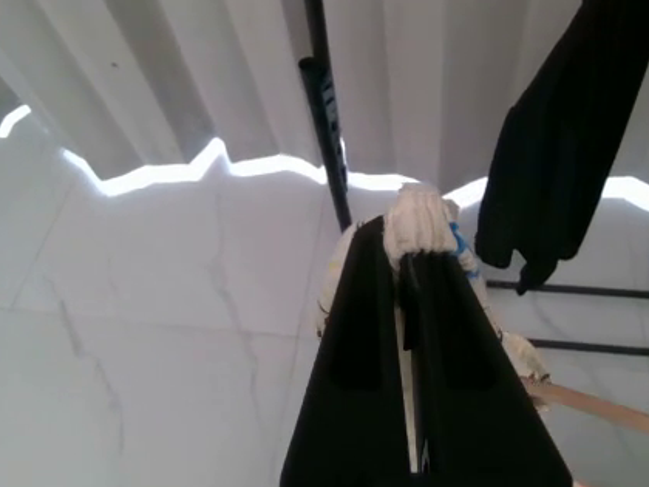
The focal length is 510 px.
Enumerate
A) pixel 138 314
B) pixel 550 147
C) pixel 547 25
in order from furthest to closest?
pixel 138 314, pixel 547 25, pixel 550 147

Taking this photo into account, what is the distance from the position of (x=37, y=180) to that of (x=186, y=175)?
461 mm

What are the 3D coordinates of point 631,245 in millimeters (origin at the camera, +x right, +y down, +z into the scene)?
(785, 4, 1236)

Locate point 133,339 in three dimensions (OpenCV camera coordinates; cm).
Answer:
(-47.4, 24.1, 127.9)

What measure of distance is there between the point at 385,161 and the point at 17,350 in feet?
3.522

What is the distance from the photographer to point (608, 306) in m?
1.177

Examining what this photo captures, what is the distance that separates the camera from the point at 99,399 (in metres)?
1.207

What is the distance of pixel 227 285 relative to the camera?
132.6 centimetres

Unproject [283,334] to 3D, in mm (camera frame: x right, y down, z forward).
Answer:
(-97, 226, 1244)

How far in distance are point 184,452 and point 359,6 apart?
1030mm

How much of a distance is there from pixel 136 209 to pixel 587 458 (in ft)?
4.262

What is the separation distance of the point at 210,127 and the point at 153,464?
950 mm

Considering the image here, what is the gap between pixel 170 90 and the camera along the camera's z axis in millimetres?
1453

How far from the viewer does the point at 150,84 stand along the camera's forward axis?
4.632 ft

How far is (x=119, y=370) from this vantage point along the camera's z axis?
4.069ft

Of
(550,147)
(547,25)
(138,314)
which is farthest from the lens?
(138,314)

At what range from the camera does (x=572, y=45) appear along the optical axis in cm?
55.6

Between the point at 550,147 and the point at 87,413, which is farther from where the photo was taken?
the point at 87,413

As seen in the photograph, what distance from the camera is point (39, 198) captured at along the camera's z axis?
4.990 ft

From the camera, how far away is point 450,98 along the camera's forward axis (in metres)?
1.181

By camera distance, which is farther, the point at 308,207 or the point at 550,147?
the point at 308,207

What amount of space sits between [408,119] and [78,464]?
1112mm
